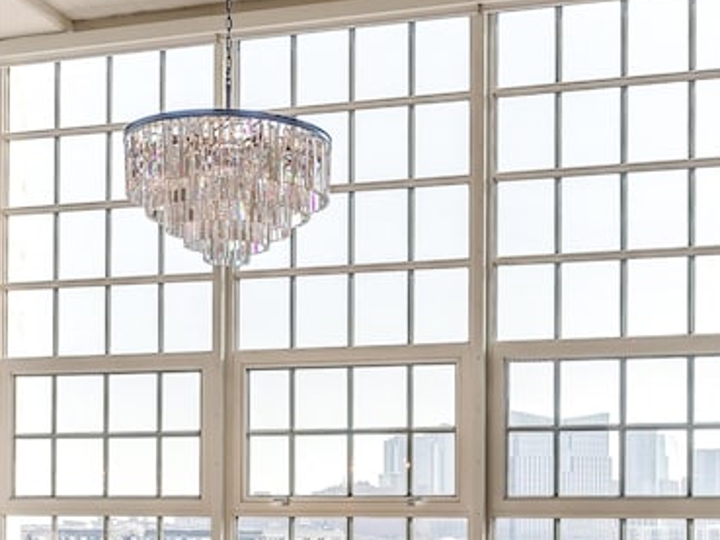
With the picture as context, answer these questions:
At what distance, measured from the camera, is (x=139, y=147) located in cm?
499

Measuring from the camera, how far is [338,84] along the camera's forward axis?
7.04 meters

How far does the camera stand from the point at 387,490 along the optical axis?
675cm

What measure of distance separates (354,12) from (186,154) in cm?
223

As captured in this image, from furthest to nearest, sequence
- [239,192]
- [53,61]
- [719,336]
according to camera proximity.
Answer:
1. [53,61]
2. [719,336]
3. [239,192]

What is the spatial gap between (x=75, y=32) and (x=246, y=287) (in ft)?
5.48

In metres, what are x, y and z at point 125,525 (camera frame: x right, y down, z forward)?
(-1.21, 1.32, 7.15)

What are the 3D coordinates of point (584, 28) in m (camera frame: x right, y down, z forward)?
(1.08, -1.16, 6.67)

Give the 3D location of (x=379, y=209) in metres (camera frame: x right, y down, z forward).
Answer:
(0.10, -0.30, 6.92)

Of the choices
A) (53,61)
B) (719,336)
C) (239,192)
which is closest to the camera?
(239,192)

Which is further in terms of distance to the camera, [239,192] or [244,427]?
[244,427]

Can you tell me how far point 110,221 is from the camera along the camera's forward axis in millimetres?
7332

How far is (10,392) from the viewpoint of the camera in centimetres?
740

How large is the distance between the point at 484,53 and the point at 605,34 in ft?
1.91

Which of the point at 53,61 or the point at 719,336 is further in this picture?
the point at 53,61

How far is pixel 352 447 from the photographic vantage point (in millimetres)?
6824

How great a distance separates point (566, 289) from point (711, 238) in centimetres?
70

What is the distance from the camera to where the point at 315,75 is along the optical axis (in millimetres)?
7079

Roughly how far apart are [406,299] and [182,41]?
71.1 inches

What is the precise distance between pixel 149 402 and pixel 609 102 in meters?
2.78

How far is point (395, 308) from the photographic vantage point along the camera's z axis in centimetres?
683

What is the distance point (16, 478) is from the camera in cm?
737

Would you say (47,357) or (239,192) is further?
(47,357)
